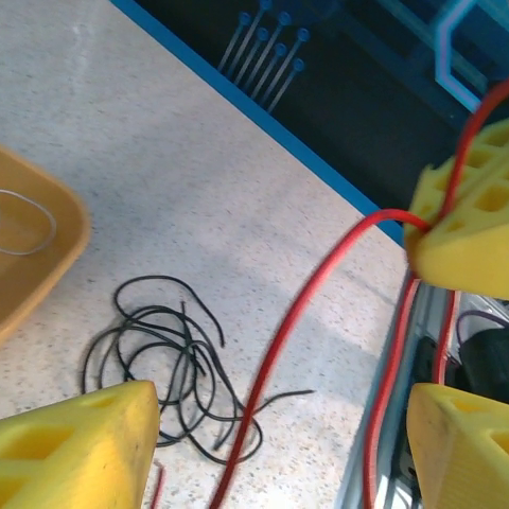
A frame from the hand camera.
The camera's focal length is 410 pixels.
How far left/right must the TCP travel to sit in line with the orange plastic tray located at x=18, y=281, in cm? 20.9 cm to the left.
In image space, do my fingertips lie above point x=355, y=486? Yes.
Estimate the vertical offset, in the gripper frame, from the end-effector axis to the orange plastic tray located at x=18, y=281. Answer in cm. Shift 9.3 cm down.
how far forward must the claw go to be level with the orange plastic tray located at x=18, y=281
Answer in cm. 20.7 cm ahead.
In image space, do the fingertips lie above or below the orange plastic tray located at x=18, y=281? The fingertips appear below the orange plastic tray located at x=18, y=281 in the camera image.
